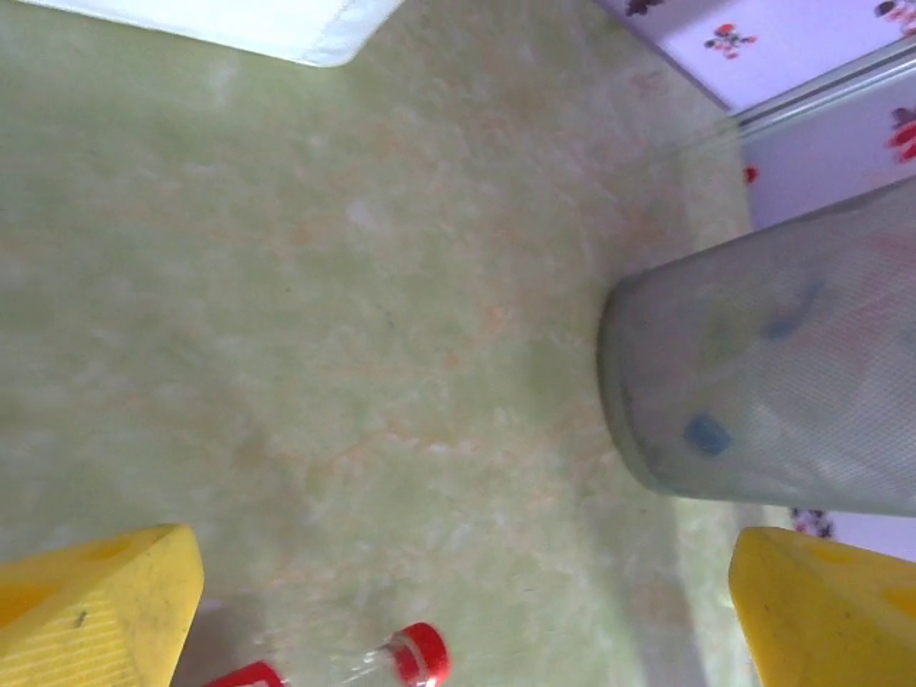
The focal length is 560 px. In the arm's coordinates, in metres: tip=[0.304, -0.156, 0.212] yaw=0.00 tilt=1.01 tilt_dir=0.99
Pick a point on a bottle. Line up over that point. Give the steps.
Bottle: at (411, 659)
Going straight down, the gripper lands at: (163, 503)
Offset right in the picture ≈ 0.113 m
Offset up in the picture ≈ -0.071 m
Picture right, in the arm's axes = (cos(yaw), sin(yaw)) = (cos(0.00), sin(0.00)) = (1.000, 0.000)
Picture up, in the arm's axes = (-sin(yaw), cos(yaw)) = (0.000, 1.000)
Move = offset right × picture right + offset up × picture up = 0.113 × (1.000, 0.000) + (-0.071) × (0.000, 1.000) = (0.113, -0.071) m
Goal = tip + move = (0.304, -0.156) + (0.113, -0.071) = (0.417, -0.227) m
Distance to move = √(0.113² + (-0.071)²) = 0.133 m
Already lined up (within 0.02 m)? 0.133 ≥ 0.02, so no
